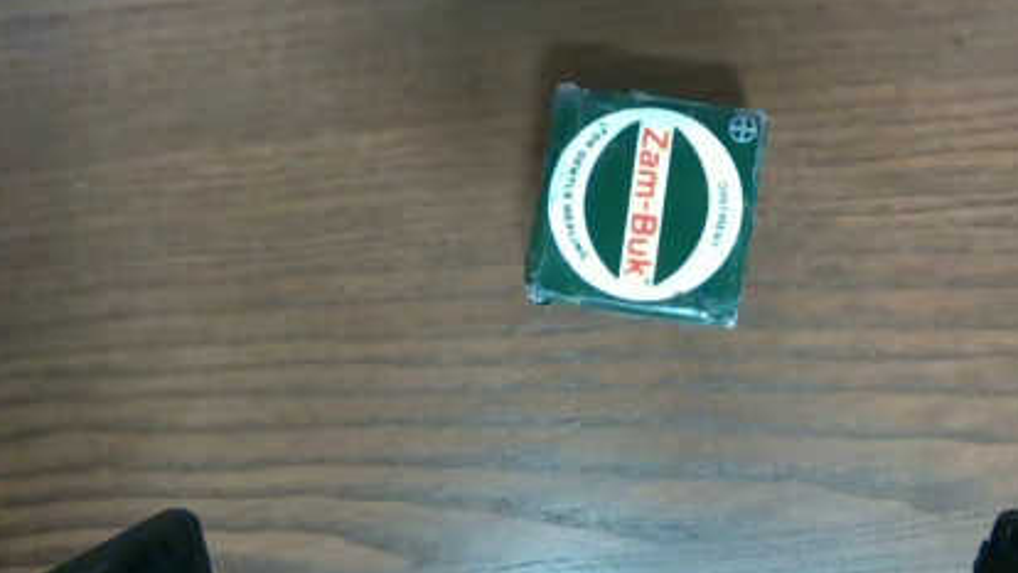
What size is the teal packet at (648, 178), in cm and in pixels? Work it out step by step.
True size ~ 6.2 cm
Endpoints: (630, 314), (660, 99)
Apparent size = sqrt((660 - 630)**2 + (314 - 99)**2) = 217 px
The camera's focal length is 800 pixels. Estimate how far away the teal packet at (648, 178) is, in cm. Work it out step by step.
Distance = focal length * true size / apparent size = 800 * 6.2 / 217 = 22.9 cm
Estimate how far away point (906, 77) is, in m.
0.253
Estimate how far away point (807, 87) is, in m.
0.254
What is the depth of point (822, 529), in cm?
25.1
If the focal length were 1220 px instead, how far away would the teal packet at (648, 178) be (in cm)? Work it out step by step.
Distance = focal length * true size / apparent size = 1220 * 6.2 / 217 = 34.9 cm
